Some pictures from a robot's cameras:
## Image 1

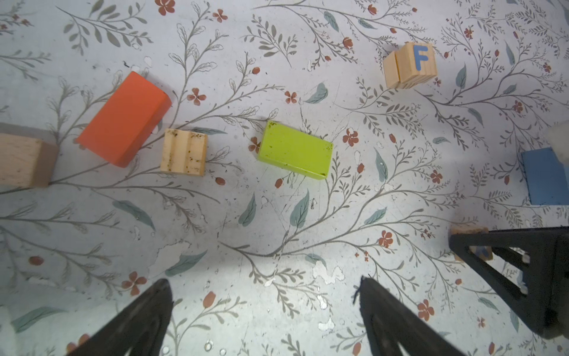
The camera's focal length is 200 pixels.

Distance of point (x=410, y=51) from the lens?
It's roughly 184 millimeters from the lens.

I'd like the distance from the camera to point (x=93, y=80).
Point (x=93, y=80) sits about 153 millimeters away.

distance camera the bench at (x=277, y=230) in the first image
It's roughly 170 millimeters from the lens.

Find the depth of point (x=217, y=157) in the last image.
That's 167 millimeters.

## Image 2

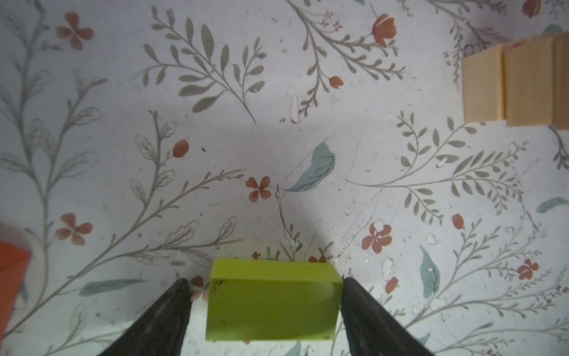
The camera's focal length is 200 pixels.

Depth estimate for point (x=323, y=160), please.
Roughly 97 millimeters from the viewpoint.

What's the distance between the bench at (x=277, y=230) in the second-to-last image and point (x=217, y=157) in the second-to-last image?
Roughly 76 millimeters in a straight line.

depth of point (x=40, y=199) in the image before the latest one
I'd say 138 millimeters.

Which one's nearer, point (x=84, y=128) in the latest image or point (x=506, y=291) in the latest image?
It looks like point (x=84, y=128) in the latest image is nearer.

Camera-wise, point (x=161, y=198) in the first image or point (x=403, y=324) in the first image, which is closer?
Point (x=403, y=324) in the first image, by the look of it.

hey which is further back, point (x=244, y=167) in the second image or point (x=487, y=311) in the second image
It's point (x=487, y=311) in the second image.

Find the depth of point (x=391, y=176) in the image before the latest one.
Approximately 200 millimeters.

